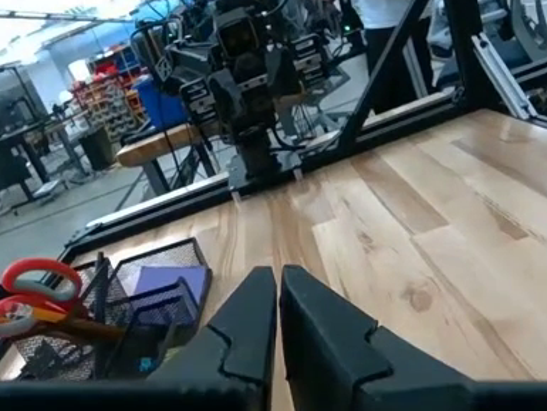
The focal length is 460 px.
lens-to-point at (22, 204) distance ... 4.94m
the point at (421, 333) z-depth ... 0.36m
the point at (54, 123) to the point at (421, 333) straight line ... 5.37m
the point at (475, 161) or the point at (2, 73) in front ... the point at (475, 161)
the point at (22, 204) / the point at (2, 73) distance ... 1.43m
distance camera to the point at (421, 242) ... 0.47m
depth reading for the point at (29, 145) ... 4.87m
